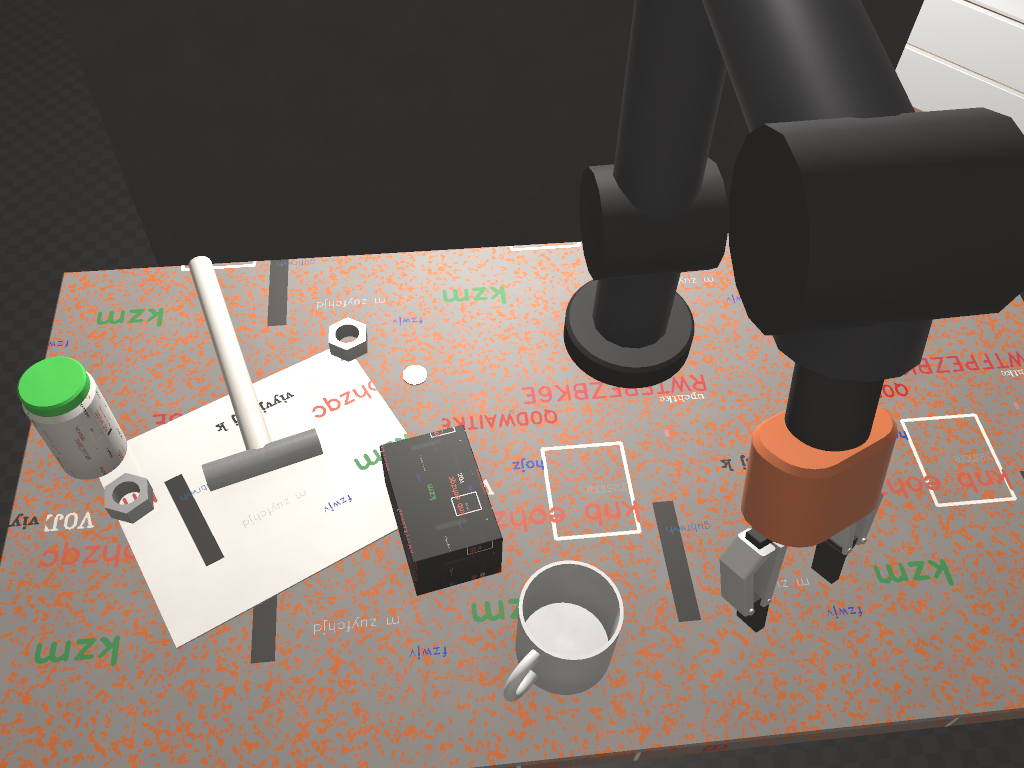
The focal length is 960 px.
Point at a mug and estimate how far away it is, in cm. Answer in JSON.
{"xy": [566, 626], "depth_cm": 84.3}
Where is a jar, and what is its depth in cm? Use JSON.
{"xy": [72, 417], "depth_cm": 83.7}
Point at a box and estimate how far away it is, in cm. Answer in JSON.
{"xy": [441, 509], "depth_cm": 83.2}
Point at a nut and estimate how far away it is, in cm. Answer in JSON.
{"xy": [344, 331], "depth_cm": 102.0}
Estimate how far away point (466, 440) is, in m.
0.875
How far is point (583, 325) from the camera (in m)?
1.005
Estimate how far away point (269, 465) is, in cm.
91.1
